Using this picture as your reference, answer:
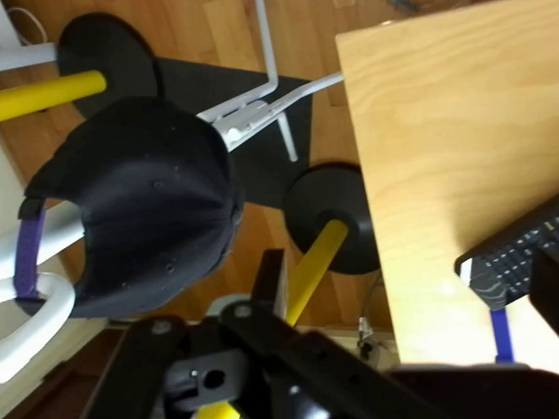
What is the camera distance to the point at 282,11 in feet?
3.845

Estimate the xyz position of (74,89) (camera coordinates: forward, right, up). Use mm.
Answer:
(1415, -599, 353)

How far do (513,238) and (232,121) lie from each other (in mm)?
482

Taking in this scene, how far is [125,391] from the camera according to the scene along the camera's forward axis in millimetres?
91

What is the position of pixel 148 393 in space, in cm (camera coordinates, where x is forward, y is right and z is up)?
(9.0, -2.5, -3.5)

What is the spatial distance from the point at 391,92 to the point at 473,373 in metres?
0.307

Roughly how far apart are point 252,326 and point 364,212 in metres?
1.194

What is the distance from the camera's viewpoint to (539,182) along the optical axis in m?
0.345

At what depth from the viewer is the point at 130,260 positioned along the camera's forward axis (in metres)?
0.361

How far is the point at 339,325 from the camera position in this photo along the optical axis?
158.6 cm

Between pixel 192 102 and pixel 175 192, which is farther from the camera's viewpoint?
pixel 192 102

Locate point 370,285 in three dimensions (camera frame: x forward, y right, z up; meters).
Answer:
(1.451, 0.294, -0.243)

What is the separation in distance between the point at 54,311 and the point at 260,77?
106.9cm

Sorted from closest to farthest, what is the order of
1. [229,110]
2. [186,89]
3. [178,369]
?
[178,369]
[229,110]
[186,89]

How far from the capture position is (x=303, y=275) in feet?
3.884

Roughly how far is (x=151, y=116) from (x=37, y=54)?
135.5cm

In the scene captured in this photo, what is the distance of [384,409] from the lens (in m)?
0.073

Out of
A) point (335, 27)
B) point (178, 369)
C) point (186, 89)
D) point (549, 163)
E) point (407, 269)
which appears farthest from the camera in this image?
point (186, 89)

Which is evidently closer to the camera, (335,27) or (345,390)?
(345,390)

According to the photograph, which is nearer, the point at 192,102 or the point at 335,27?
the point at 335,27

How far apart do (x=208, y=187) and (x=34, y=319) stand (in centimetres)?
15.4

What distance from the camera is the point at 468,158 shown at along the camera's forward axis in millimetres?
362

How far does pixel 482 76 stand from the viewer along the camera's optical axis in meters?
0.328
